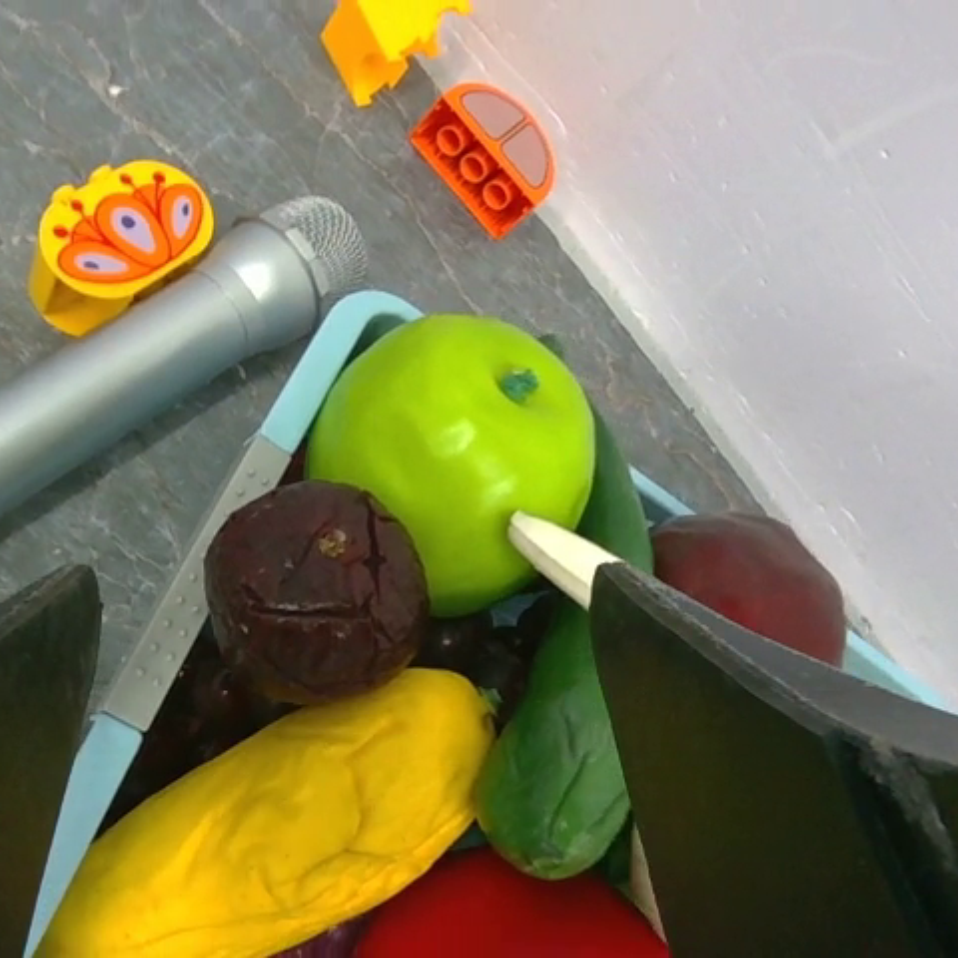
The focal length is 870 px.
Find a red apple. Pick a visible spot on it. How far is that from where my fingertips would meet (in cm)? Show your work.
Where the fingertips would meet: pixel (343, 579), depth: about 15.0 cm
Red apple: pixel (735, 559), depth: about 23.5 cm
Ahead = object depth - fingertip depth = 23.5 - 15.0 = 8.5 cm
Right of the fingertips: about 10.6 cm
Down from the fingertips: about 0.5 cm
Distance = sqrt(ahead^2 + right^2 + down^2) = sqrt(8.5^2 + 10.6^2 + 0.5^2) = 13.6 cm
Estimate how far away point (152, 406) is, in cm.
28.0
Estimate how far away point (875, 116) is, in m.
0.334
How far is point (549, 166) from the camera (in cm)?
38.7
